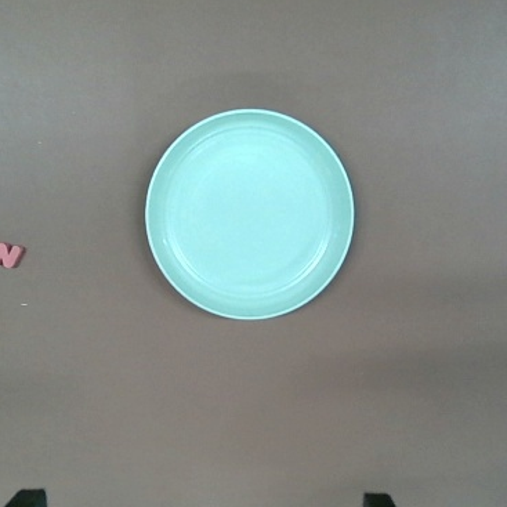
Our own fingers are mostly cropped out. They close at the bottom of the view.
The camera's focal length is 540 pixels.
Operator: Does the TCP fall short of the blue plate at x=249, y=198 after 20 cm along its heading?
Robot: Yes.
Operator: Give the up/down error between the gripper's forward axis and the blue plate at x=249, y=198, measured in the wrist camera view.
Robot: Up by 12.7 cm.
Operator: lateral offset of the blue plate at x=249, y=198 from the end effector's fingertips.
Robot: Right by 1.8 cm.
